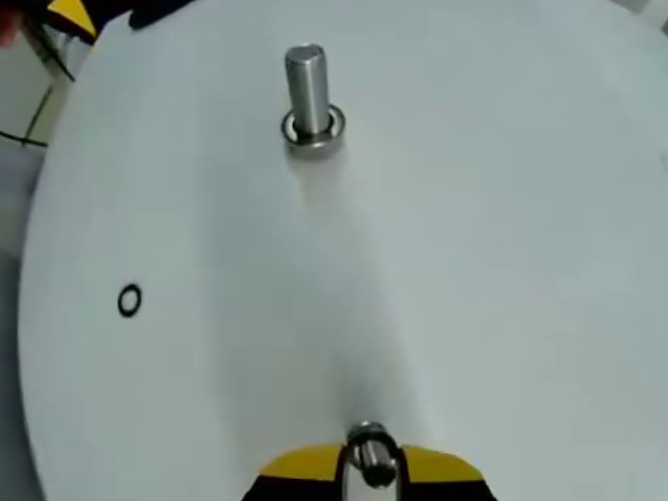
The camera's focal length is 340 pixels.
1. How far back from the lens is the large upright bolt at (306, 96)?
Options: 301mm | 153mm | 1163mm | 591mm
153mm
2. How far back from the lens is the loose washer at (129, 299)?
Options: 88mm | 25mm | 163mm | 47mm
163mm
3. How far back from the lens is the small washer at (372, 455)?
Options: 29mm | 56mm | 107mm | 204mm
107mm
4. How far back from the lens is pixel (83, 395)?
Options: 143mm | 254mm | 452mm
143mm
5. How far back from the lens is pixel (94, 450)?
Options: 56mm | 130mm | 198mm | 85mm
130mm
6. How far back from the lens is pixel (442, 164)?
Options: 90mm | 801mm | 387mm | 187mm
187mm
